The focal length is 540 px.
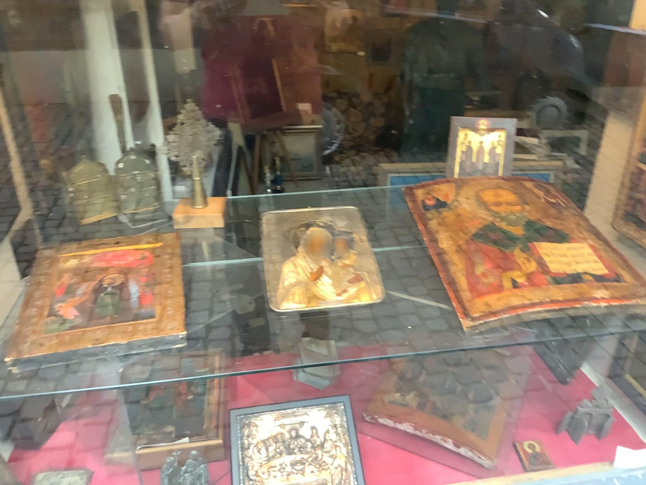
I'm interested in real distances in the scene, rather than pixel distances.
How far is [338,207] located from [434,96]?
19 centimetres

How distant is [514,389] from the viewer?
1.02m

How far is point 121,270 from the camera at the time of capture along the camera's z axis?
3.34 ft

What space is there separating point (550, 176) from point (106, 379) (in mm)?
762

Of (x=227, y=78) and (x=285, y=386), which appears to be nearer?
(x=227, y=78)

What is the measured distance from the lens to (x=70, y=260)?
102 cm

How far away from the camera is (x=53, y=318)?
36.1 inches

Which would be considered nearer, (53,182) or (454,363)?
(53,182)

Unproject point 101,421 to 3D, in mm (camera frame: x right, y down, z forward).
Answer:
(-517, 427, 1286)

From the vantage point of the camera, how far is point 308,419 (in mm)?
1152

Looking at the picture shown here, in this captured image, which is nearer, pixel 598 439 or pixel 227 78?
pixel 227 78

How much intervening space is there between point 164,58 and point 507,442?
1.08 metres

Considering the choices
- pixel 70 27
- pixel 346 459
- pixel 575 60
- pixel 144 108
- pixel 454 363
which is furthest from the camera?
pixel 346 459

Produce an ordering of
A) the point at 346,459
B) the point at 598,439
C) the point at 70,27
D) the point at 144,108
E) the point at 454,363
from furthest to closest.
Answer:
1. the point at 598,439
2. the point at 346,459
3. the point at 454,363
4. the point at 144,108
5. the point at 70,27

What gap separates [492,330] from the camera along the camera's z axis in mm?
940

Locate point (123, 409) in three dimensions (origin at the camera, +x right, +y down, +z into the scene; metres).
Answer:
(-0.37, 0.32, 1.04)

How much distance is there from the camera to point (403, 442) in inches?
46.9

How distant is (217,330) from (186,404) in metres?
0.16

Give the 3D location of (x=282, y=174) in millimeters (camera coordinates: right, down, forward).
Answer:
(-46, -90, 707)

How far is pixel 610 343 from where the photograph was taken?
1.32m

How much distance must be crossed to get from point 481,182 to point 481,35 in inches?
8.0

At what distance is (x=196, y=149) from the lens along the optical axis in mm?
674

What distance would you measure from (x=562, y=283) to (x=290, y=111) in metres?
0.61
